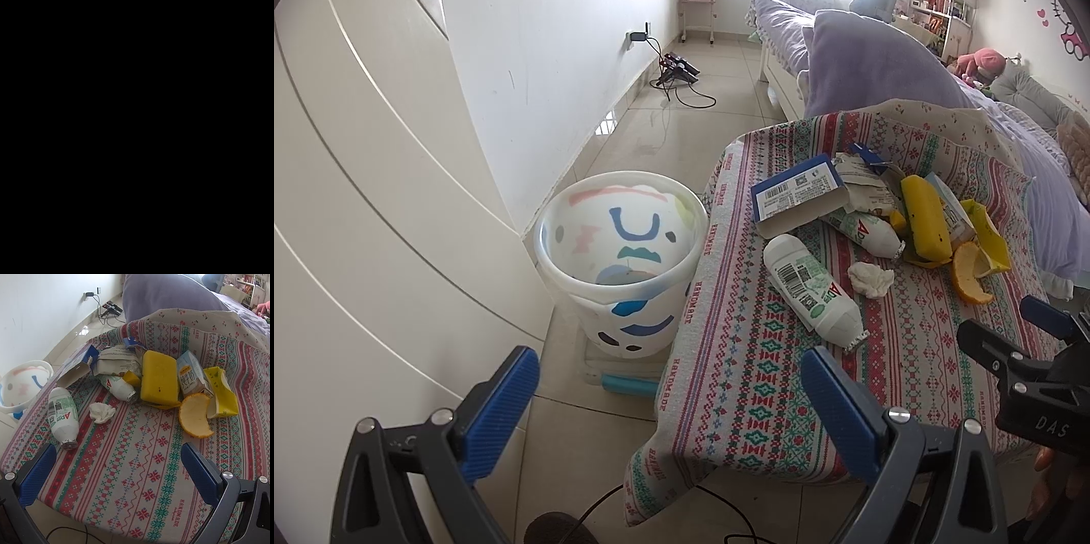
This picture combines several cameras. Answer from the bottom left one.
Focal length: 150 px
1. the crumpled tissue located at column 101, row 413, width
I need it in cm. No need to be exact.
5
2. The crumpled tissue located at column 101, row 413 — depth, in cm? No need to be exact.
26
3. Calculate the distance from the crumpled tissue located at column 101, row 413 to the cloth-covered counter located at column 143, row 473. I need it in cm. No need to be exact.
12
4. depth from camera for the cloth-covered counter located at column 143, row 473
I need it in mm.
207
